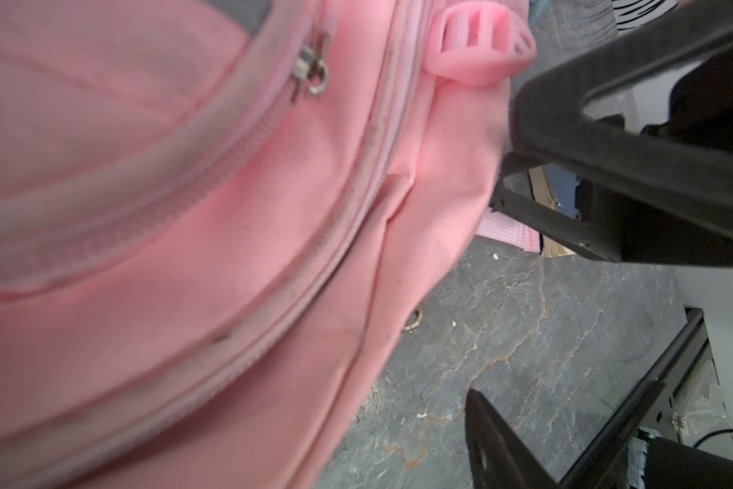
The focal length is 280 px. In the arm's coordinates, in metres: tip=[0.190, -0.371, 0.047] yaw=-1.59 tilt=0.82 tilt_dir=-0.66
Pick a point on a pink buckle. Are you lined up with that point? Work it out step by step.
Pink buckle: pixel (481, 40)
Going straight down, the gripper lands at: (341, 375)
Error right in the picture ≈ 0.020 m
Error up in the picture ≈ 0.117 m
Picture right, in the arm's axes = (cos(yaw), sin(yaw)) = (cos(-1.59), sin(-1.59)) = (-0.019, -1.000)
Picture up, in the arm's axes = (-sin(yaw), cos(yaw)) = (1.000, -0.019)
Move = error right × picture right + error up × picture up = 0.020 × (-0.019, -1.000) + 0.117 × (1.000, -0.019) = (0.117, -0.022) m
New position = tip + move = (0.190, -0.371) + (0.117, -0.022) = (0.307, -0.393) m
Distance to move = √(0.117² + (-0.022)²) = 0.119 m
Lined up (within 0.02 m)? 0.119 ≥ 0.02, so no
